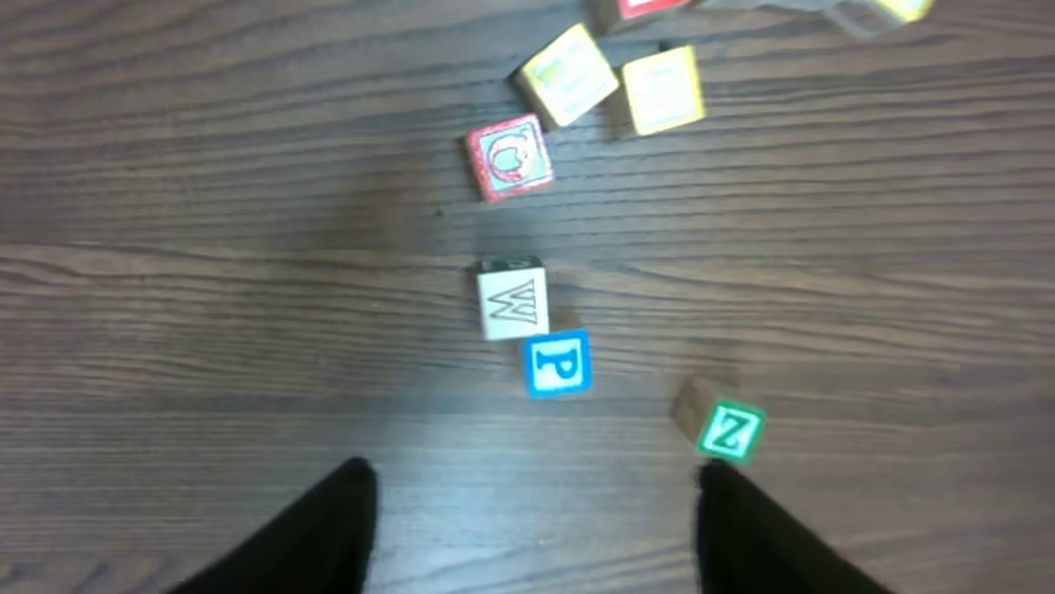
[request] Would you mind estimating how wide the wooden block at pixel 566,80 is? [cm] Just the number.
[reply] 3
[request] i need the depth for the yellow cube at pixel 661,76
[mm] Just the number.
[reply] 217
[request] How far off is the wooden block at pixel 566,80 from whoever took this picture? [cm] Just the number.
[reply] 21
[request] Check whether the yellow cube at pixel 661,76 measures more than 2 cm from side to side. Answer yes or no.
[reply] yes
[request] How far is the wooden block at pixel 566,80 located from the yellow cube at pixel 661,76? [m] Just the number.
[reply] 0.04
